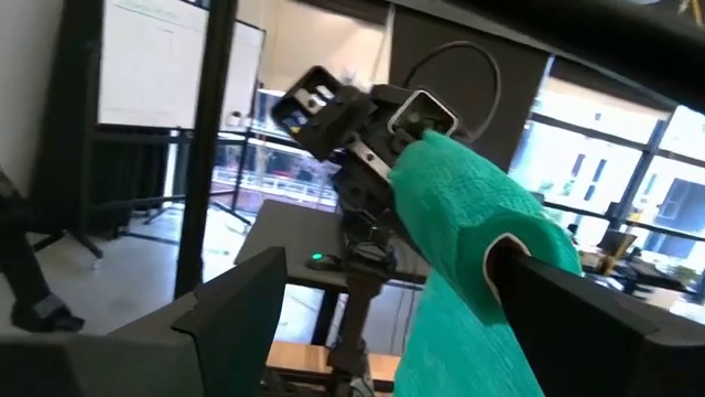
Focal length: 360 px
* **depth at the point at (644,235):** 359 cm
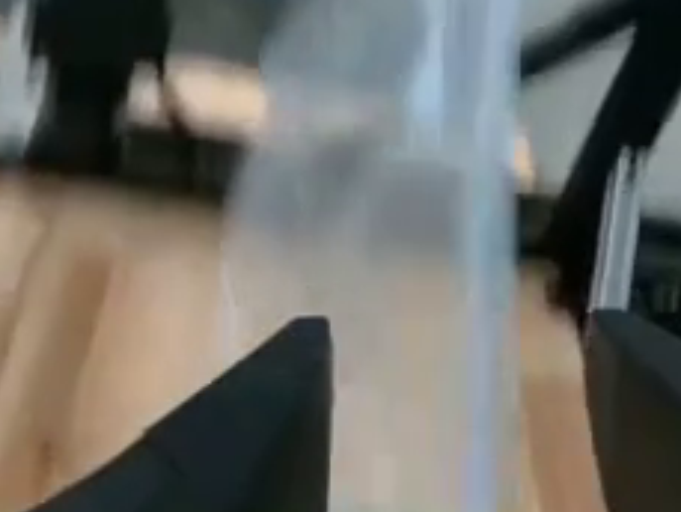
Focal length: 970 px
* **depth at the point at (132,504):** 6 cm
